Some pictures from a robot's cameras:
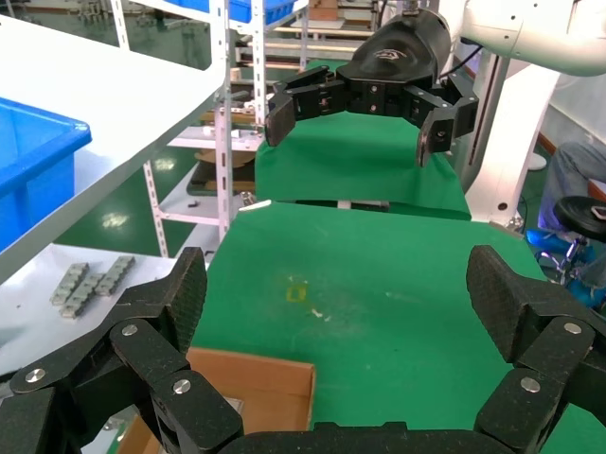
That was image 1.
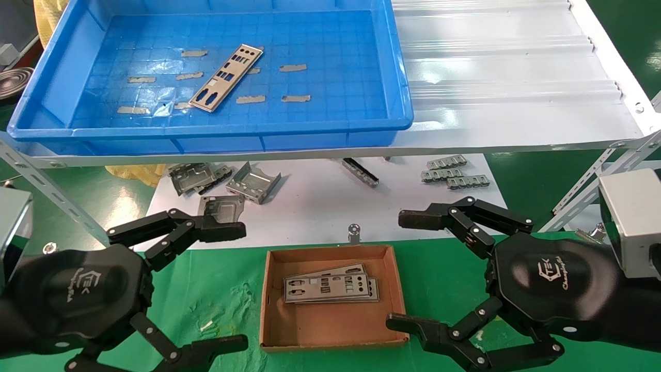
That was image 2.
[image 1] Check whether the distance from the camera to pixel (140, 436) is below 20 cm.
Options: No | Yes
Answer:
No
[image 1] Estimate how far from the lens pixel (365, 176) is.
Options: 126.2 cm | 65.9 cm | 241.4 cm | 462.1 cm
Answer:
126.2 cm
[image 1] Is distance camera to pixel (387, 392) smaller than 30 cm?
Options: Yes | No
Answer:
No
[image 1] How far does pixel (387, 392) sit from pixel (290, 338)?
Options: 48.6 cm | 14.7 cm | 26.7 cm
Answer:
14.7 cm
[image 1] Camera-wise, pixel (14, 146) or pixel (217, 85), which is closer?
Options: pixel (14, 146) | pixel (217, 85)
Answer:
pixel (14, 146)
